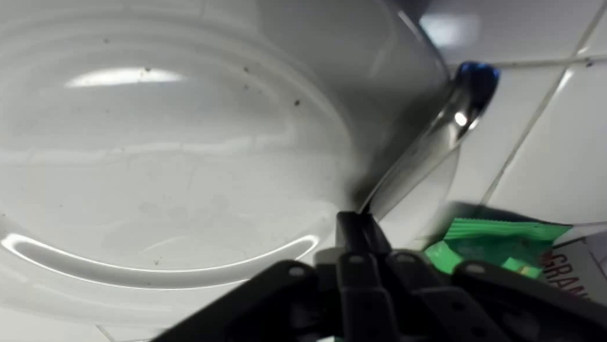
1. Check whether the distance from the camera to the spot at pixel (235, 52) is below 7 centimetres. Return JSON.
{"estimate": false}
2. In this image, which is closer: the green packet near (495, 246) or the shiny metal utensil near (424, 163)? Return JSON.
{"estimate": "shiny metal utensil"}
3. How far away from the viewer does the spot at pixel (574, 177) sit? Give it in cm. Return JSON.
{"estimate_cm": 20.7}
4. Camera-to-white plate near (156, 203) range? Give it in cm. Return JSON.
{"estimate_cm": 17.2}
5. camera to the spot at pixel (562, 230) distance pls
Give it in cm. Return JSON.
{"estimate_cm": 24.1}
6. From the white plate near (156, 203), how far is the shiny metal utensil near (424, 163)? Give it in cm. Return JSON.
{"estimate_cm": 10.5}
